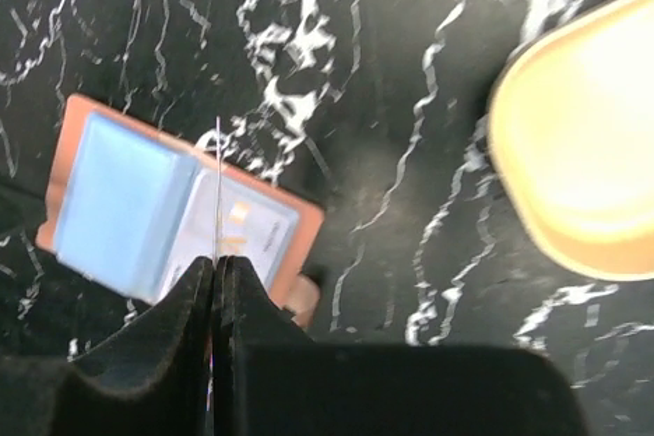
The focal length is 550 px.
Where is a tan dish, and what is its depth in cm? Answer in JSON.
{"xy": [591, 111], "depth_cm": 23.4}
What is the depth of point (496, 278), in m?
0.27
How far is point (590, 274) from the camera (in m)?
0.24
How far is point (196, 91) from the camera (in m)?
0.30
